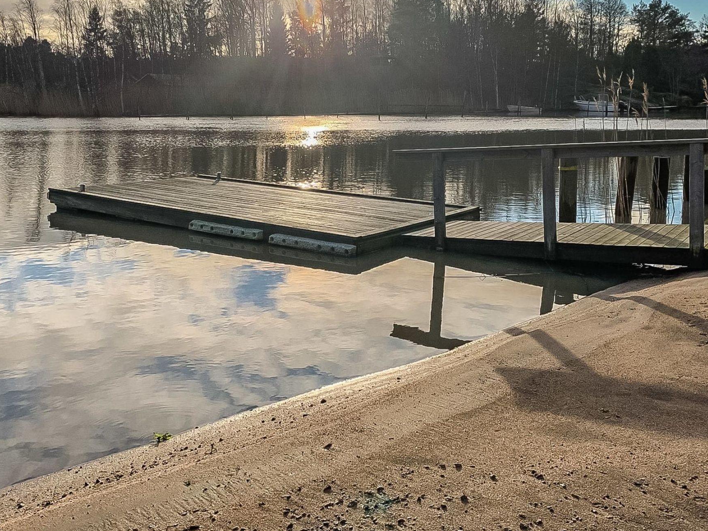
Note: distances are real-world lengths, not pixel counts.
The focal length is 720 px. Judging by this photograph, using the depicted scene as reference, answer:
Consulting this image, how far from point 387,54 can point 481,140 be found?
48119 millimetres

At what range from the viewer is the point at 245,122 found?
4336 cm

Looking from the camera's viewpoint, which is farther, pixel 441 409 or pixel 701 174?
pixel 701 174

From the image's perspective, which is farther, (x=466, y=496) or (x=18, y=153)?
(x=18, y=153)

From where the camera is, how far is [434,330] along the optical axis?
580cm

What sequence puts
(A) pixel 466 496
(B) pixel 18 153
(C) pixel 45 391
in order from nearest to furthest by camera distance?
(A) pixel 466 496, (C) pixel 45 391, (B) pixel 18 153

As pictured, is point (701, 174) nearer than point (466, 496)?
No

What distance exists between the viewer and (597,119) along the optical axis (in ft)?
145

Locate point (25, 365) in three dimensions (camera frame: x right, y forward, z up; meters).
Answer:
(-2.27, 4.94, -0.69)

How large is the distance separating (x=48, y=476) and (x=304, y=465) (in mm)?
1324

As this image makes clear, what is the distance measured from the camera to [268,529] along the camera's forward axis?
2457 millimetres

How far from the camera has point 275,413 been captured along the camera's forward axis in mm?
3874

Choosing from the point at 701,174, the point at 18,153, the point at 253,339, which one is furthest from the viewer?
the point at 18,153

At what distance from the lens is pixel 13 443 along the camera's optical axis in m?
3.78

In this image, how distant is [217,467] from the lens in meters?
3.03

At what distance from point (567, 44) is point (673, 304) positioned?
70871 millimetres

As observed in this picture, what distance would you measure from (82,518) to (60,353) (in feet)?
9.01

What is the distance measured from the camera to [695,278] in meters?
6.22

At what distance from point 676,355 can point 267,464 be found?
2443 millimetres

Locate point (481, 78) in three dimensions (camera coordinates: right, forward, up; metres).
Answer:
(12.26, 69.70, 18.00)

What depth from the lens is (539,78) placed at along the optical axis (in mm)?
69568

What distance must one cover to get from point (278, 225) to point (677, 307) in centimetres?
519

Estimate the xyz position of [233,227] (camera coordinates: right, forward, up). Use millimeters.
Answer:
(-1595, 9557, 501)
